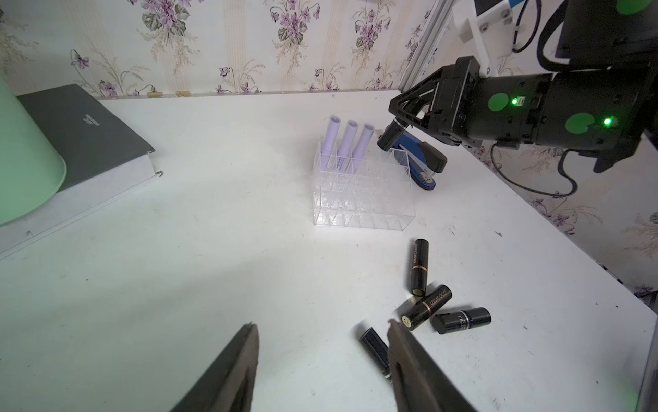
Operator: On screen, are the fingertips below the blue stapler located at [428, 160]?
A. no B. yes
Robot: B
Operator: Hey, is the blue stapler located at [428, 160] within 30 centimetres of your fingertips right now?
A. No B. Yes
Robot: A
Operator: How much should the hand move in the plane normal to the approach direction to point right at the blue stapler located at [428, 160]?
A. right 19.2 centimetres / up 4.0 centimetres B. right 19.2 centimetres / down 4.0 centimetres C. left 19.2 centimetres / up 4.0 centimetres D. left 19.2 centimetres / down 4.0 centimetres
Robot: B
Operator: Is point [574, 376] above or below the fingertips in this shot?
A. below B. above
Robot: A
